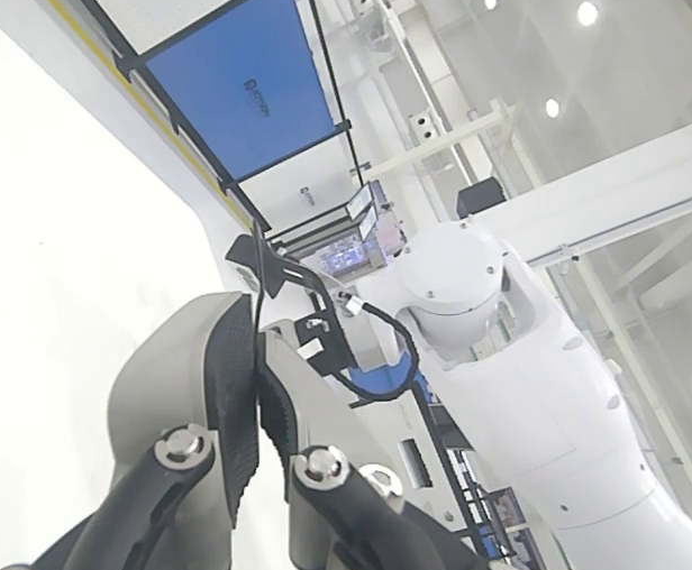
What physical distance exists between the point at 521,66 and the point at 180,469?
16.981 feet

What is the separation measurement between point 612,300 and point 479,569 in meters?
5.11

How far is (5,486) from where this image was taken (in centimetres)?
23.0

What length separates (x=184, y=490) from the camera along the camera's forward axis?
0.08m

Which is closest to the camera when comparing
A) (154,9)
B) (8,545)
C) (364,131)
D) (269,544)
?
(8,545)

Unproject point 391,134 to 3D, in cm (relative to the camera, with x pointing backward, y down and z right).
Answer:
(-468.6, -129.6, 36.6)

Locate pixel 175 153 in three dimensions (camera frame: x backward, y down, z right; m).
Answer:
(-2.818, -0.747, -0.965)

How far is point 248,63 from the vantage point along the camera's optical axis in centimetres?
257.6

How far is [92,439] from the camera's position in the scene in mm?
318

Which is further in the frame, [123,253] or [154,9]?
[154,9]

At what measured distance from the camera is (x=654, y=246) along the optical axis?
4227 mm

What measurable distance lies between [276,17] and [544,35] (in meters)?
2.71

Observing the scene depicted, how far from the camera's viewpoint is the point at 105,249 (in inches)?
17.73

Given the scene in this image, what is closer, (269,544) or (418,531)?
(418,531)

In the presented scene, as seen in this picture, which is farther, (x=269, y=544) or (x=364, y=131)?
(x=364, y=131)

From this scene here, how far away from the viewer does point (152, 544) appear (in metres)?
0.07

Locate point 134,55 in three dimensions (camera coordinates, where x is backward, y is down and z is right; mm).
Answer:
(-2394, -1104, -1018)

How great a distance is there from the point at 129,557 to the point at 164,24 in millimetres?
2699

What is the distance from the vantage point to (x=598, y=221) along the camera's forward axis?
3.10 metres

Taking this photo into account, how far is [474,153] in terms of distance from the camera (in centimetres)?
480.1

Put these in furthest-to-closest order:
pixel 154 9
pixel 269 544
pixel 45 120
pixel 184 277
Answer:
pixel 154 9 → pixel 184 277 → pixel 269 544 → pixel 45 120

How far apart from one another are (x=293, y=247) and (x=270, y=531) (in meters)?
3.20

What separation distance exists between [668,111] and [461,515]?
354.7cm
